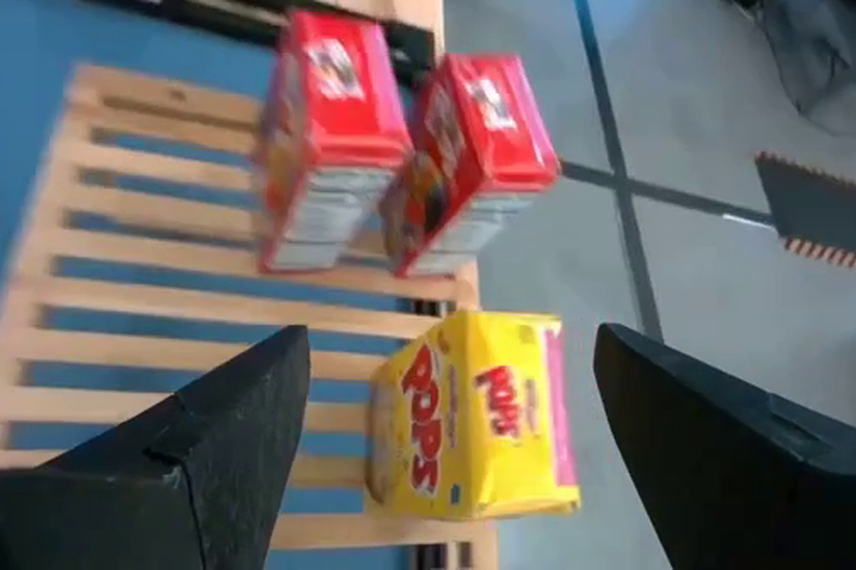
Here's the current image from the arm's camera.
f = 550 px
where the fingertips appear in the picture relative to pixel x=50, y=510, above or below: Above.
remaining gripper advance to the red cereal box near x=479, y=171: 15.0 centimeters.
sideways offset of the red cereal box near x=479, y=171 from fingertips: Right 1.9 centimeters.
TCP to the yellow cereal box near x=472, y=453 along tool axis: 5.5 centimeters.
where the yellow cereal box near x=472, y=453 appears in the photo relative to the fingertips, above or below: Below.
